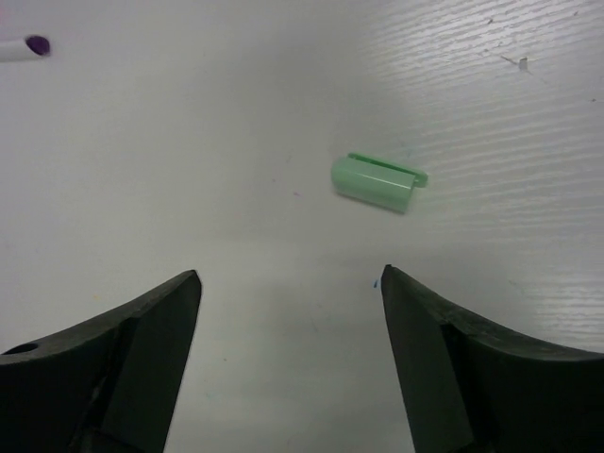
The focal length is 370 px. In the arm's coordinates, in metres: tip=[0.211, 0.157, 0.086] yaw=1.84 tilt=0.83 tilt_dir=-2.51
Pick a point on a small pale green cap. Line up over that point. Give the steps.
Small pale green cap: at (374, 182)
Going straight down, the gripper lands at: (337, 250)
Offset right in the picture ≈ 0.025 m
Offset up in the picture ≈ 0.037 m
Picture right, in the arm's axes = (cos(yaw), sin(yaw)) = (cos(1.84), sin(1.84)) = (-0.266, 0.964)
Picture up, in the arm's axes = (-sin(yaw), cos(yaw)) = (-0.964, -0.266)
Move = offset right × picture right + offset up × picture up = 0.025 × (-0.266, 0.964) + 0.037 × (-0.964, -0.266) = (-0.042, 0.014) m
Goal = tip + move = (0.211, 0.157) + (-0.042, 0.014) = (0.169, 0.171) m
Length of the move = √((-0.042)² + 0.014²) = 0.044 m
Lined up already (within 0.02 m)? 0.044 ≥ 0.02, so no
